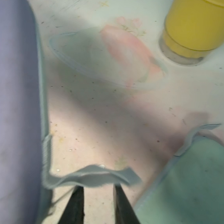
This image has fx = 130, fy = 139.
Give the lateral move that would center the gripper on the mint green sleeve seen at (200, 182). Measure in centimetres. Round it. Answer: Right 14 cm
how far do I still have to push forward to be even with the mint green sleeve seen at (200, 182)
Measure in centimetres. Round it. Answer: ~6 cm
